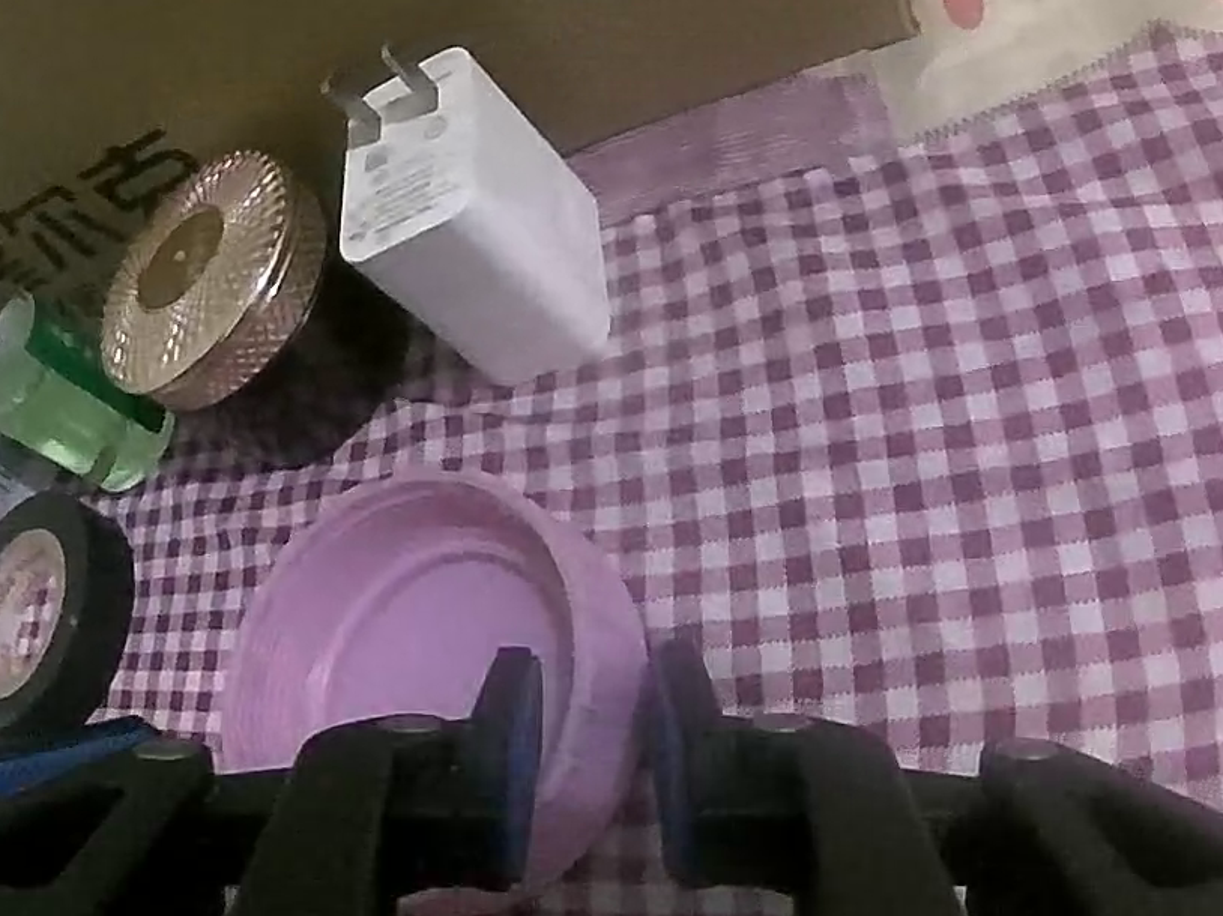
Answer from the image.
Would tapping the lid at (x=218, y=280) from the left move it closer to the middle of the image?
yes

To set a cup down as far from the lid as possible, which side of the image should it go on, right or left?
right

